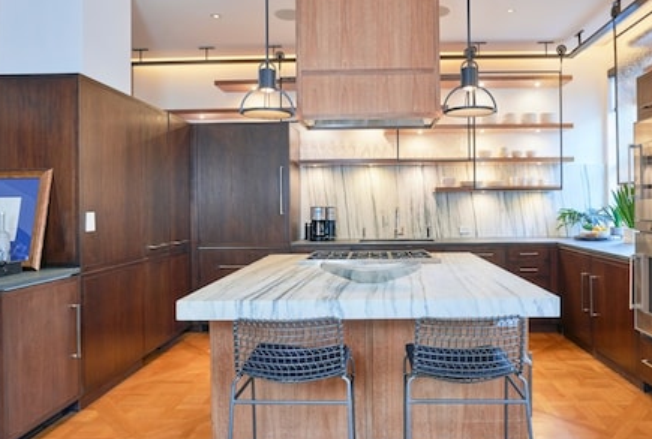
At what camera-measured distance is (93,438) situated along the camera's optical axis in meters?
2.82

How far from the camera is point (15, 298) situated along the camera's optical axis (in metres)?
2.61

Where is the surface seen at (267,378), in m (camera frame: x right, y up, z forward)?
(-0.22, -0.61, 1.90)

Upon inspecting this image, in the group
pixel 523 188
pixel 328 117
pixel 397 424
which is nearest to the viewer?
pixel 397 424

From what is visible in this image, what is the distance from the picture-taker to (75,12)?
3283 mm

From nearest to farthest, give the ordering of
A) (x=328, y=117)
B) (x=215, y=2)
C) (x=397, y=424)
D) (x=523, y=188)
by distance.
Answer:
(x=397, y=424) < (x=328, y=117) < (x=215, y=2) < (x=523, y=188)

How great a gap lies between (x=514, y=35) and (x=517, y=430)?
3.73 metres

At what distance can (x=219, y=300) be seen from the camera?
1989mm

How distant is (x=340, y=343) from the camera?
1959 mm

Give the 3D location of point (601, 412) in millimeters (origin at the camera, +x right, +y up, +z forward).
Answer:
(1664, -1163, 2829)

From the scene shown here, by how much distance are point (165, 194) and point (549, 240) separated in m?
3.68

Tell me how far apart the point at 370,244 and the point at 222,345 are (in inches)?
98.6

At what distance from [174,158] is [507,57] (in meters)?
3.56

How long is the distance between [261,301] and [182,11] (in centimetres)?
312

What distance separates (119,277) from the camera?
361 cm

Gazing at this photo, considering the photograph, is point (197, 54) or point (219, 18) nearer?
point (219, 18)

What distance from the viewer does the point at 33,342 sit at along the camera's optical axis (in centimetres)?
275

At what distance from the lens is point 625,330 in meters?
3.30

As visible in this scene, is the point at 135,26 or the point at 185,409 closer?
the point at 185,409

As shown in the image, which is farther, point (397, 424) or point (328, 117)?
point (328, 117)

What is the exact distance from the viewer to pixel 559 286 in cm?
450

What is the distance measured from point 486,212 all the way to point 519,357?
11.2 ft

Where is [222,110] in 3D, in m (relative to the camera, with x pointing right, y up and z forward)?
(-1.08, 1.17, 5.19)
